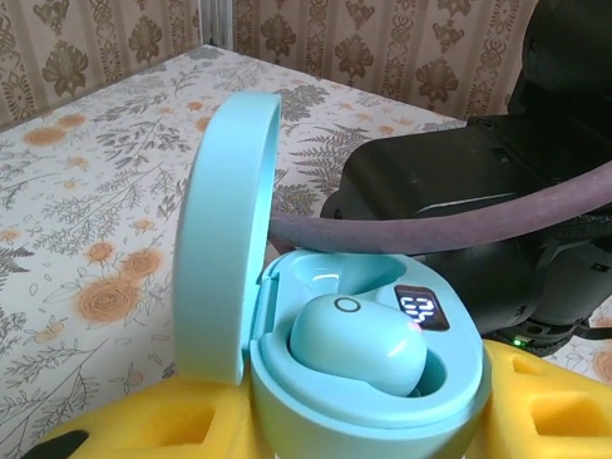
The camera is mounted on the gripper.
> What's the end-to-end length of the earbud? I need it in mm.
21mm
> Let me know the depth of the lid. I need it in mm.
56mm
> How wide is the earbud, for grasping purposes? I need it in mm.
12mm
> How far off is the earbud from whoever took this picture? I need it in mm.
70mm
